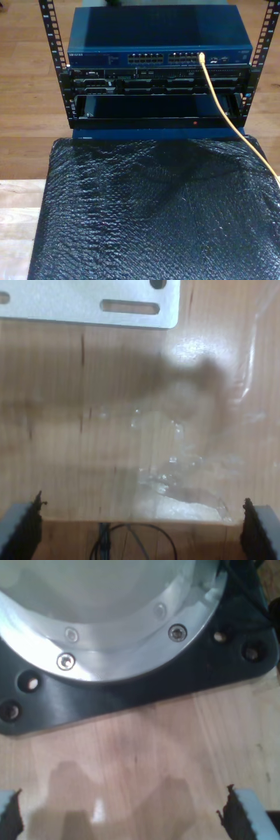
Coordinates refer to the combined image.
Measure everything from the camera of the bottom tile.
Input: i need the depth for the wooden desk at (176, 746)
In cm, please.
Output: 17.2
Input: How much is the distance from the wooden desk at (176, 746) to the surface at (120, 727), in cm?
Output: 2.9
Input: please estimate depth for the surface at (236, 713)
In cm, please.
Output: 17.3
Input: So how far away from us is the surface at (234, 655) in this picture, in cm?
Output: 17.2
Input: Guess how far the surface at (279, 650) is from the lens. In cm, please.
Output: 17.3
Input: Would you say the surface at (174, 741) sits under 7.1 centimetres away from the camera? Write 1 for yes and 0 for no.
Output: 0
